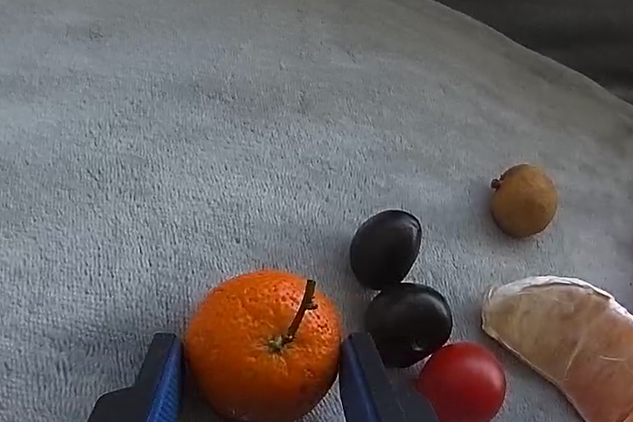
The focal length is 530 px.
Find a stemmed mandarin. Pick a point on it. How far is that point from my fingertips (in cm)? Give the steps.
Where the fingertips would meet: pixel (263, 351), depth ≈ 13.1 cm
Stemmed mandarin: pixel (265, 345), depth ≈ 10.8 cm
Ahead = object depth - fingertip depth = 10.8 - 13.1 = -2.3 cm
Right of the fingertips ≈ 0.0 cm
Down from the fingertips ≈ -0.7 cm
Total distance = sqrt(ahead^2 + right^2 + down^2) = sqrt((-2.3)^2 + 0.0^2 + (-0.7)^2) = 2.4 cm
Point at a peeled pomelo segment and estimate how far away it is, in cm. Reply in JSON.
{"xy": [605, 379], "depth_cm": 14.0}
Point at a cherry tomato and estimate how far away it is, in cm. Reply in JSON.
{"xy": [459, 384], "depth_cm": 12.4}
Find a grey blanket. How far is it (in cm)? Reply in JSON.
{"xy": [17, 200], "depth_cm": 13.7}
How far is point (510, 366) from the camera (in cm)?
15.0
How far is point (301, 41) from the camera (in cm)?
21.5
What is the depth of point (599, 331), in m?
0.144
